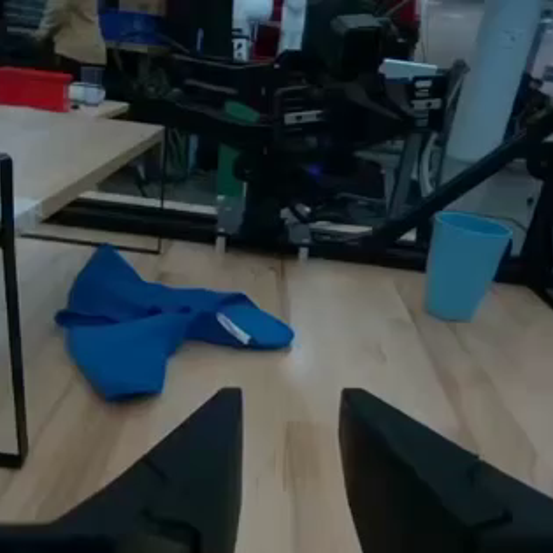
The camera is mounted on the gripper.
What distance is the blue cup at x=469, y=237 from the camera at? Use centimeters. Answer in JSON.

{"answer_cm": 57.0}

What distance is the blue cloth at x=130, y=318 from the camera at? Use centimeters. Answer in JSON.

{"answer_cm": 49.4}

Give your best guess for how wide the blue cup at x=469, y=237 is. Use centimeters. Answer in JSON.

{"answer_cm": 7.0}

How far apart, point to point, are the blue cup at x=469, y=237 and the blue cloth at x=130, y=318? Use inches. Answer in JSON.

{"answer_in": 13.5}

